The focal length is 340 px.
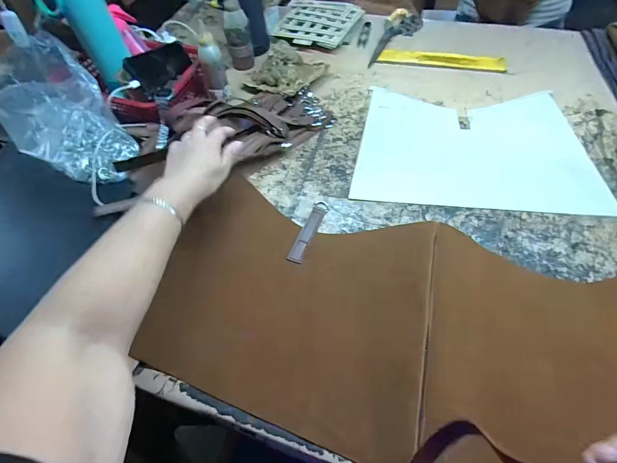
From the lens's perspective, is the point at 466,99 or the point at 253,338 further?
the point at 466,99

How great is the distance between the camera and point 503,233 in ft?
1.58

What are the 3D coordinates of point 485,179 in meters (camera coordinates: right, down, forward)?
(0.291, -0.085, 0.553)

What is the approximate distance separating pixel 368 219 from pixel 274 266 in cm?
16.0

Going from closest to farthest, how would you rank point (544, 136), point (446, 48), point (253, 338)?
point (253, 338), point (544, 136), point (446, 48)

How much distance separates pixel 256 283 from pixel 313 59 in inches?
21.57

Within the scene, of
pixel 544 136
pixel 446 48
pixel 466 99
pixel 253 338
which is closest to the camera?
pixel 253 338

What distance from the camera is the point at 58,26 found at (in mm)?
670

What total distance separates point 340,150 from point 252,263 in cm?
25.4

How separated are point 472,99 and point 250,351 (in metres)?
0.64

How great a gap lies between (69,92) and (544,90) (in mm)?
910

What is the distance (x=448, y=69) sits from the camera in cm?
70.8

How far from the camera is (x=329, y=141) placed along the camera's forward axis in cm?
61.2

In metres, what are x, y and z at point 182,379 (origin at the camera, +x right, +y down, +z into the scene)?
(-0.150, 0.176, 0.399)

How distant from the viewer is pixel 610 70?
670 millimetres

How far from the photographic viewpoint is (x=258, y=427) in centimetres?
36.6

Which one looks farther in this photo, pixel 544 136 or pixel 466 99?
pixel 466 99

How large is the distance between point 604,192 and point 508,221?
0.534ft

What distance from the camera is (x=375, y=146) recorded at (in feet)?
1.96

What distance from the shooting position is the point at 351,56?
2.543ft

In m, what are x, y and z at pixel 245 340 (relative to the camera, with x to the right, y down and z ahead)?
(-0.085, 0.147, 0.454)

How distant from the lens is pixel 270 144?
594 mm

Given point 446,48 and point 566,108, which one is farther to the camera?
point 446,48
